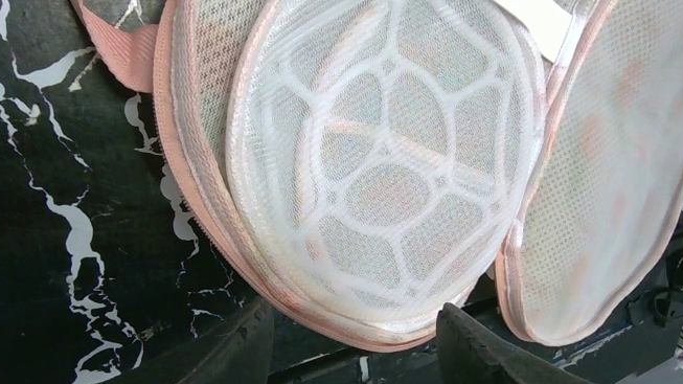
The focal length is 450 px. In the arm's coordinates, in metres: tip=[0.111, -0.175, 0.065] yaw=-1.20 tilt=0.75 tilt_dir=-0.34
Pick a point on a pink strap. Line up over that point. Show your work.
Pink strap: at (126, 49)
Where the gripper would land: (325, 288)
Gap right in the image ≈ -0.053 m
Gap up in the image ≈ 0.080 m
Image right, in the arm's axes = (cos(yaw), sin(yaw)) = (cos(-1.20), sin(-1.20)) = (0.362, -0.932)
Image up, in the arm's axes = (-sin(yaw), cos(yaw)) = (0.932, 0.362)
Move = gap right · image right + gap up · image up = -0.053 · (0.362, -0.932) + 0.080 · (0.932, 0.362) = (0.055, 0.078) m
New position = tip + move = (0.111, -0.175) + (0.055, 0.078) = (0.166, -0.097) m
Distance to move = √(0.055² + 0.078²) = 0.095 m
Lined up before the move (within 0.02 m)? 0.095 ≥ 0.02, so no
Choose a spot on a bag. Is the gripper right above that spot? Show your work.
Bag: at (366, 119)
Where the gripper would land: (325, 288)
Gap right in the image ≈ 0.031 m
Gap up in the image ≈ 0.058 m
Image right, in the arm's axes = (cos(yaw), sin(yaw)) = (cos(-1.20), sin(-1.20)) = (0.362, -0.932)
Image up, in the arm's axes = (-sin(yaw), cos(yaw)) = (0.932, 0.362)
Move = gap right · image right + gap up · image up = 0.031 · (0.362, -0.932) + 0.058 · (0.932, 0.362) = (0.065, -0.008) m
New position = tip + move = (0.111, -0.175) + (0.065, -0.008) = (0.176, -0.183) m
Distance to move = √(0.065² + (-0.008)²) = 0.065 m
Lined up (within 0.02 m)? 0.065 ≥ 0.02, so no
